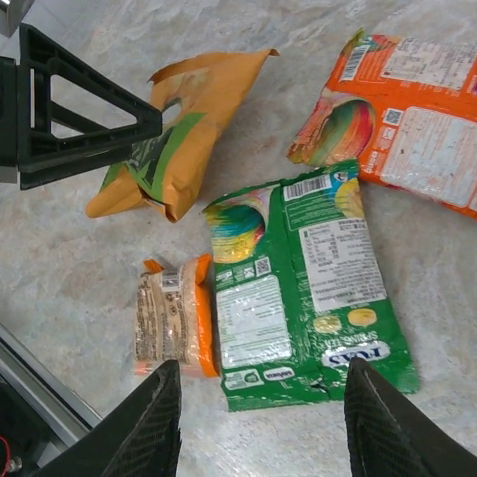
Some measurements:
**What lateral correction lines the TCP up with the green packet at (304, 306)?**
Right by 0.029 m

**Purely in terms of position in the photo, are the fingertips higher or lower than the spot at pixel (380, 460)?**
Higher

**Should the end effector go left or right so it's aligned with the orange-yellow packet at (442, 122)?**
Right

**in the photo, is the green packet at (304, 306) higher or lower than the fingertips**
Higher

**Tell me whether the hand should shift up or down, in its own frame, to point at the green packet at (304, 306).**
Down

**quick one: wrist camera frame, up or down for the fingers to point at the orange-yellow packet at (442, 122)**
Up

